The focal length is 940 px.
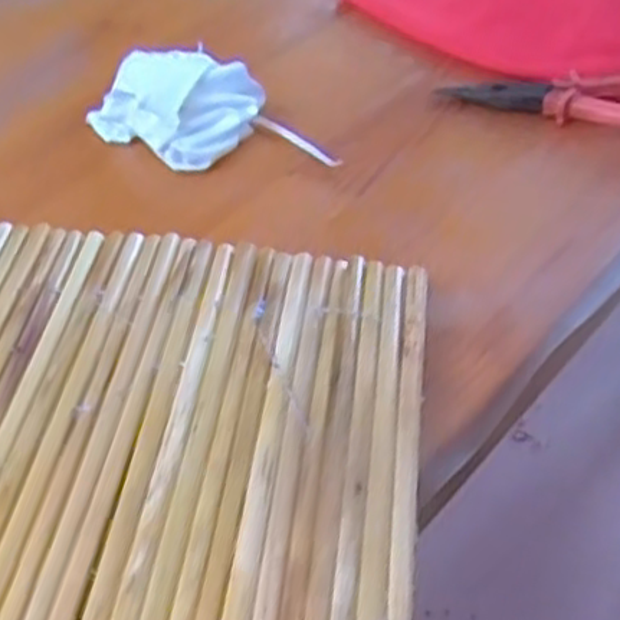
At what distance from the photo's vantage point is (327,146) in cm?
59.5

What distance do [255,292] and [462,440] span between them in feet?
0.406

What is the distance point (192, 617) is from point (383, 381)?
0.141 metres

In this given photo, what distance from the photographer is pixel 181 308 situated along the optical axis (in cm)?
46.1

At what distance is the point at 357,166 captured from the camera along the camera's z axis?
1.897ft

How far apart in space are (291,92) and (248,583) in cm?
37.4

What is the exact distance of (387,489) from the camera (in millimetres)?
383

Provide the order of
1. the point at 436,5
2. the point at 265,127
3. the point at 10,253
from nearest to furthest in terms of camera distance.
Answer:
the point at 10,253
the point at 265,127
the point at 436,5

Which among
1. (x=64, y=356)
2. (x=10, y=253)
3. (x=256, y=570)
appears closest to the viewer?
(x=256, y=570)

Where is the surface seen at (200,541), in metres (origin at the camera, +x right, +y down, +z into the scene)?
(-0.043, 0.091, 0.363)

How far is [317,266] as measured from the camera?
0.486 meters

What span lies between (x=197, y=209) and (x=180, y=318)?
13.5 cm

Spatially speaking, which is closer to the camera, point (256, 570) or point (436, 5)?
point (256, 570)

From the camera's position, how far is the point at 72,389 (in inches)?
16.57

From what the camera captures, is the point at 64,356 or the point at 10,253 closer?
the point at 64,356

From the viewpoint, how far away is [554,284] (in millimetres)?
508

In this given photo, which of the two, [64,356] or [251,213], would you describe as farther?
[251,213]

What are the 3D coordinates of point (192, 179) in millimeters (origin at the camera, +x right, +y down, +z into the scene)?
(-72, -80, 579)

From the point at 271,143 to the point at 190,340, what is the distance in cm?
20.2

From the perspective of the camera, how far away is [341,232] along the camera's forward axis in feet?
1.788

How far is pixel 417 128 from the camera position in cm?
60.0

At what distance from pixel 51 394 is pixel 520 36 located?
39.7cm

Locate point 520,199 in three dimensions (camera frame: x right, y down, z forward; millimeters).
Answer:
(116, -61, 552)
